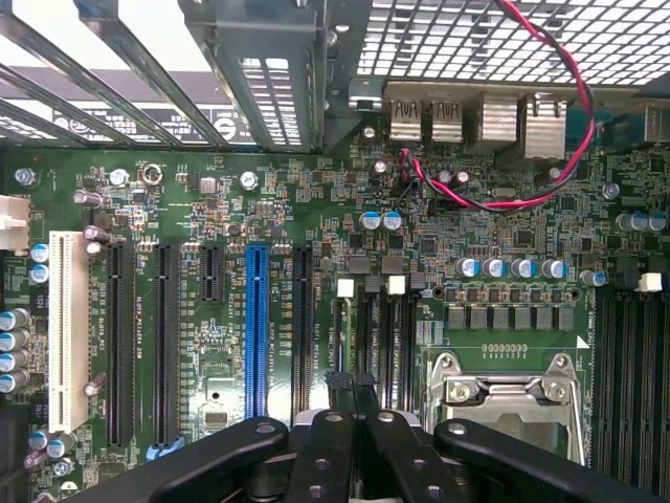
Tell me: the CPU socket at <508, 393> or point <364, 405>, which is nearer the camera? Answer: Point <364, 405>
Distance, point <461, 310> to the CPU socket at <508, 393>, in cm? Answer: 4.5 centimetres
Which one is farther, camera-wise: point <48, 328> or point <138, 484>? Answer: Point <48, 328>
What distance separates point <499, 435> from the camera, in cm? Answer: 9.8 centimetres
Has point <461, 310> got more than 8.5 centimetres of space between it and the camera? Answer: Yes
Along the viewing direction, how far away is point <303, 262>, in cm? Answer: 18.4 centimetres
